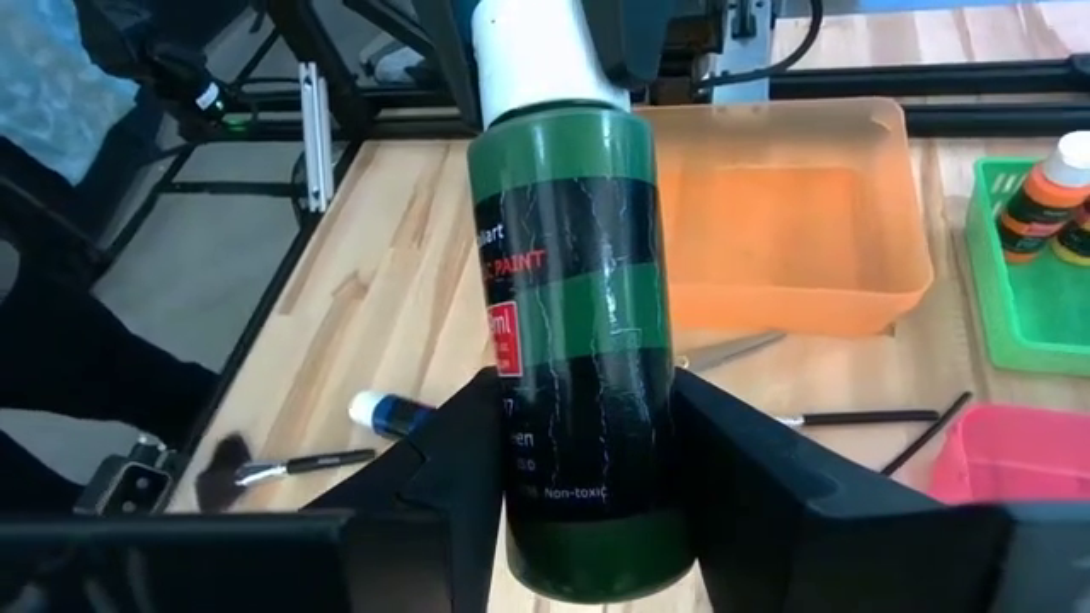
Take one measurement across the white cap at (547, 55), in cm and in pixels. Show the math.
True size ~ 2.1 cm
Edge pixels: (476, 64), (593, 50)
Apparent size = sqrt((593 - 476)**2 + (64 - 50)**2) = 118 px
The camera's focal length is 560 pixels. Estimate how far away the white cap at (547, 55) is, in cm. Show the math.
Distance = focal length * true size / apparent size = 560 * 2.1 / 118 = 10.0 cm
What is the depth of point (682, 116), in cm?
48.8
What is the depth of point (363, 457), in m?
0.429
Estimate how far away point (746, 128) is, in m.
0.482
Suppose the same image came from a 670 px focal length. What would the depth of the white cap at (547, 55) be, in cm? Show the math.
Distance = focal length * true size / apparent size = 670 * 2.1 / 118 = 11.9 cm
